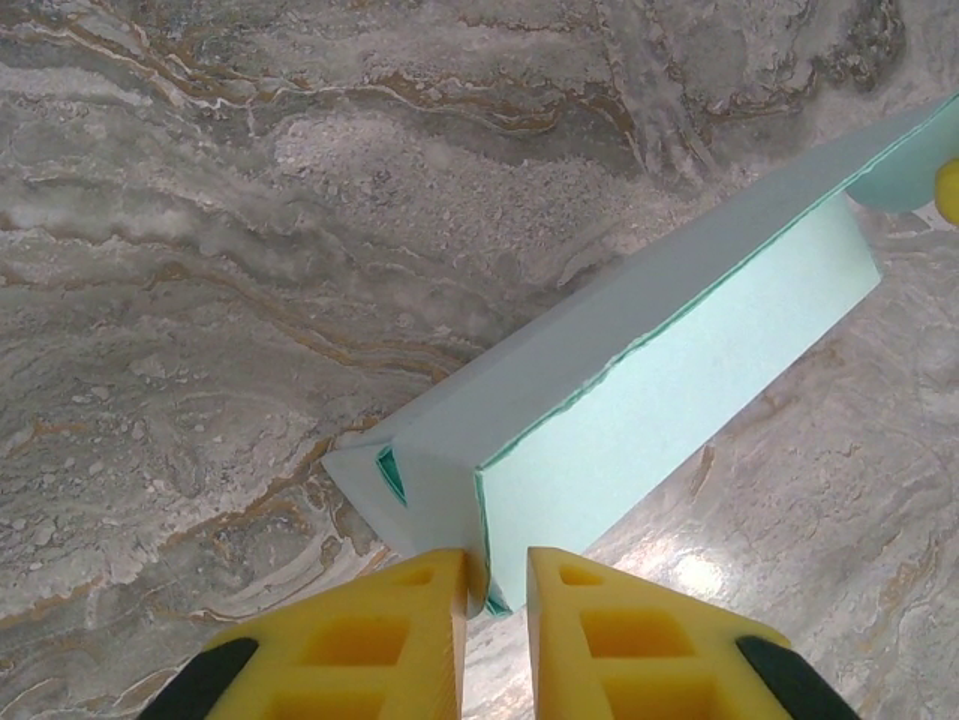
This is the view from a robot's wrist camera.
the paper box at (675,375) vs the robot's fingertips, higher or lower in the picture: higher
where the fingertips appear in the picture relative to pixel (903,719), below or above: above
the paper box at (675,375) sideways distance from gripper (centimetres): right by 4
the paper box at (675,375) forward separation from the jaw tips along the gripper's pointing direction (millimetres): 50
